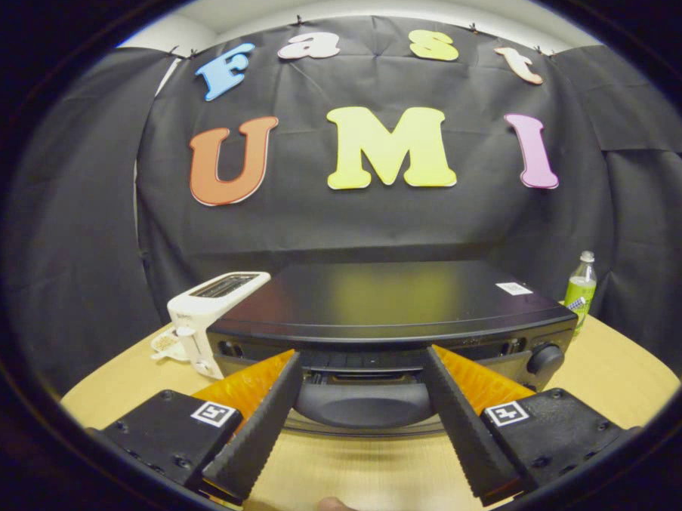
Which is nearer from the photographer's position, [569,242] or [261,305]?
[261,305]

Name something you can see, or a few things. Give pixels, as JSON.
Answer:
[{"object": "blocky black carriage", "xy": [166, 435]}]

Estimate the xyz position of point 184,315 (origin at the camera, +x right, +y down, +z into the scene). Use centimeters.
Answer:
(-21.5, 9.0, 26.9)

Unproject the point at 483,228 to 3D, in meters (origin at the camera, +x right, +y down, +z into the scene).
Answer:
(0.381, -0.086, 0.570)

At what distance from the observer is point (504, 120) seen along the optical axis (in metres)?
0.53

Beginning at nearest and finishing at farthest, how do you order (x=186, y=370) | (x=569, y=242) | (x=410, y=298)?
(x=410, y=298) → (x=186, y=370) → (x=569, y=242)

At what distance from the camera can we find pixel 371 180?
61.3 cm

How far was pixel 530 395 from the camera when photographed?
6.3 centimetres

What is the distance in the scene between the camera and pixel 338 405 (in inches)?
4.29

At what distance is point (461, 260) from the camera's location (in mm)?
588

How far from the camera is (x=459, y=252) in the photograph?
1.922 feet

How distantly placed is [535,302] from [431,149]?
23.04 inches

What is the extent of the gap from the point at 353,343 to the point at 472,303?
11.5 cm

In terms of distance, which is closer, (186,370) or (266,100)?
(186,370)

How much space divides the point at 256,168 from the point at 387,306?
0.62 meters

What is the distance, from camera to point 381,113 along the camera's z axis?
60.6 centimetres

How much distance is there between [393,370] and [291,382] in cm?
6.5

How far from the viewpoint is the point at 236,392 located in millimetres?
87
